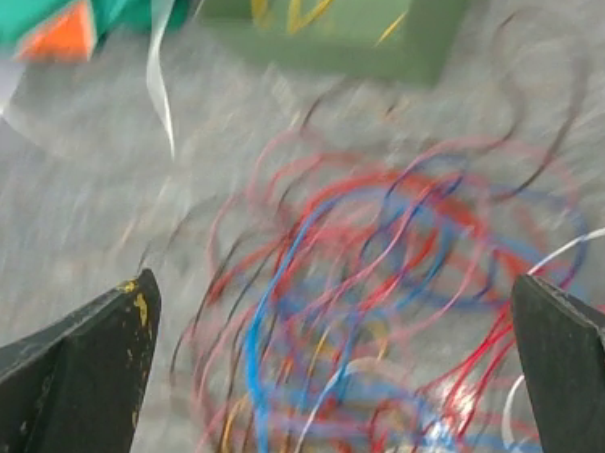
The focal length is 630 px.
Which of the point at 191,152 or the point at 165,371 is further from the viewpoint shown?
the point at 191,152

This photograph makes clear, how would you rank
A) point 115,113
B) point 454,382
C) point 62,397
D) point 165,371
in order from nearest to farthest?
1. point 62,397
2. point 454,382
3. point 165,371
4. point 115,113

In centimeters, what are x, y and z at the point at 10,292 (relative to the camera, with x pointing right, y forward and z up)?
(-26.3, 58.7, -5.9)

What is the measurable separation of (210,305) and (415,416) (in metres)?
0.175

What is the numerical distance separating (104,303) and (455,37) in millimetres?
378

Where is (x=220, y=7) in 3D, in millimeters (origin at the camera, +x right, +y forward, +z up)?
(-67, 515, 180)

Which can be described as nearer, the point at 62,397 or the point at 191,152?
the point at 62,397

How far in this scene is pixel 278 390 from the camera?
1.342 feet

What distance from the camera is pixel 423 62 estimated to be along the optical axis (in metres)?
0.412

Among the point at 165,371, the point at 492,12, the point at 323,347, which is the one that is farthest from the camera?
the point at 165,371

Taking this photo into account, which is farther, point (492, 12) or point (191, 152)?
point (191, 152)

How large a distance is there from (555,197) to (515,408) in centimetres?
12.4

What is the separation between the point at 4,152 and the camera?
2.233 feet

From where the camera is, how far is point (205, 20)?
0.505 metres

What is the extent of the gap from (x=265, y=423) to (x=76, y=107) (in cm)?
39.8

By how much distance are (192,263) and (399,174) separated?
174 mm

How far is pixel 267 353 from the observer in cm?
42.3

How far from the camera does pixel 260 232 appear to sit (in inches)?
18.30

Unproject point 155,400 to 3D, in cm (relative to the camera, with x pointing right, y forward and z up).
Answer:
(-10.4, 45.9, -12.4)

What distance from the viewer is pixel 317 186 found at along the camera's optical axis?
1.490 feet

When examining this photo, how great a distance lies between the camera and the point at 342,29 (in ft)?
1.625

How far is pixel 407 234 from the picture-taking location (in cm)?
40.3

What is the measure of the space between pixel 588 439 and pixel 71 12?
0.661 metres
